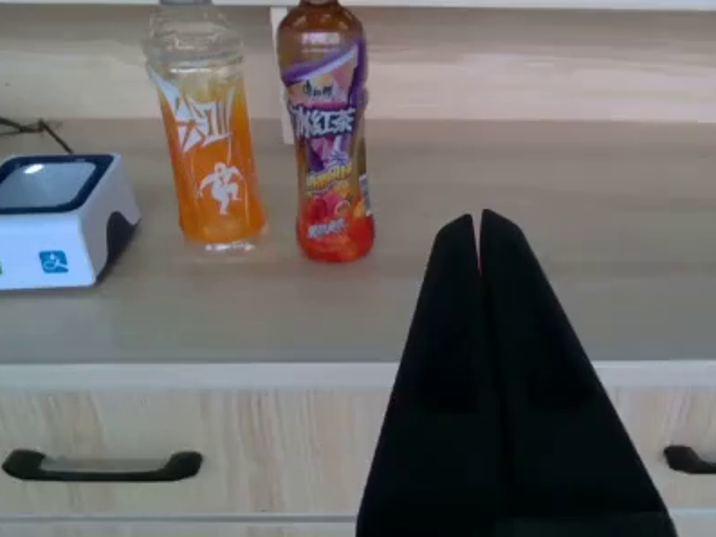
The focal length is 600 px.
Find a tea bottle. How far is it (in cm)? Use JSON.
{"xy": [325, 118], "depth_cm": 40.4}
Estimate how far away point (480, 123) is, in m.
0.764
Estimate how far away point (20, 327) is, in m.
0.412
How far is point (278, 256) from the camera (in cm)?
49.0
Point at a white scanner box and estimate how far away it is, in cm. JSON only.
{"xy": [38, 220], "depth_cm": 41.2}
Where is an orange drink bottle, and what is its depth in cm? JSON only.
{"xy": [204, 118], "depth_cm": 42.0}
